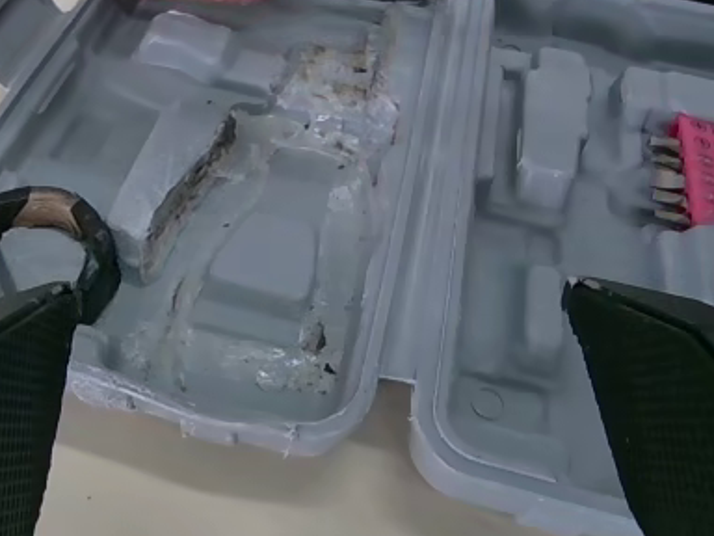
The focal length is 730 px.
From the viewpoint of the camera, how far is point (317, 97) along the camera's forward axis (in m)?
0.233

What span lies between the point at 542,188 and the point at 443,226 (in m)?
0.035

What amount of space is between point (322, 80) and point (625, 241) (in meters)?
0.104

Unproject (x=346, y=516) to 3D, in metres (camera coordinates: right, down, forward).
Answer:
(-0.003, 0.054, 0.161)

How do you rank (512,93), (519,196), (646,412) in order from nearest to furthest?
(646,412) → (519,196) → (512,93)

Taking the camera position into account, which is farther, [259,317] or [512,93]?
[512,93]

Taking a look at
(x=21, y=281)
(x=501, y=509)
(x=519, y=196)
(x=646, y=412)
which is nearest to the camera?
(x=646, y=412)

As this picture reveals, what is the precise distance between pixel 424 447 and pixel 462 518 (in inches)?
0.83

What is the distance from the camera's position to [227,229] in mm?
197

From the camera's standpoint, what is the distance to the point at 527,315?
0.189 m

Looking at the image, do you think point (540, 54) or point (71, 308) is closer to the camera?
point (71, 308)

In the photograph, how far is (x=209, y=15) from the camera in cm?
24.9

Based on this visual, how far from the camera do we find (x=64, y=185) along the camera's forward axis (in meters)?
0.196

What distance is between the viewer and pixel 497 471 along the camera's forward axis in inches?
6.03

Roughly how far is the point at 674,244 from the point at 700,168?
0.100 feet

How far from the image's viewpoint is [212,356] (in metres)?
0.174

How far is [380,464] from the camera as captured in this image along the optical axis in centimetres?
16.8

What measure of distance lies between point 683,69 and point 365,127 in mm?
122

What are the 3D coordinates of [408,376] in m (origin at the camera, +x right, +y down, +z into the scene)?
(0.011, 0.024, 0.165)

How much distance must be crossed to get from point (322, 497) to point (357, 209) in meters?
0.081

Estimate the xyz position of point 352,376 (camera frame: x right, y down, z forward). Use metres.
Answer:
(-0.001, 0.025, 0.168)

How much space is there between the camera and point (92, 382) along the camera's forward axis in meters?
0.151

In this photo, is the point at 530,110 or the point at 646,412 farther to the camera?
the point at 530,110
